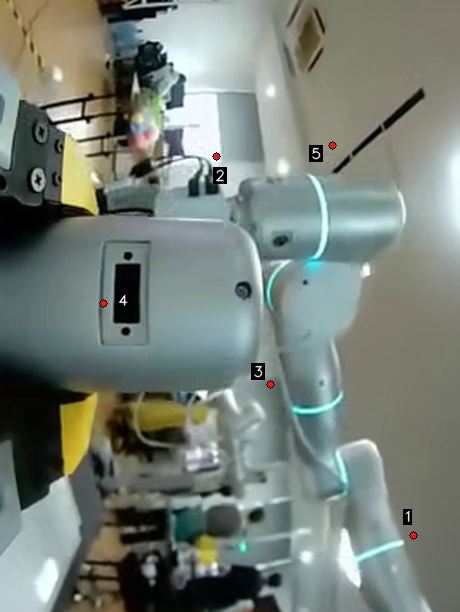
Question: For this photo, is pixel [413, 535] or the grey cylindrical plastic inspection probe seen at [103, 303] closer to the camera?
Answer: The grey cylindrical plastic inspection probe seen at [103, 303].

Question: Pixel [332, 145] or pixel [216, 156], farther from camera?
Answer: Pixel [216, 156].

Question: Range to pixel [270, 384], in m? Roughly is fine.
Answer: About 4.5 m.

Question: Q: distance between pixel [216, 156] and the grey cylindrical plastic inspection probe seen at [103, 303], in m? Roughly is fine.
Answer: About 5.4 m.

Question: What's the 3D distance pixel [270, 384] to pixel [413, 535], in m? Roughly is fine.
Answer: About 2.8 m.

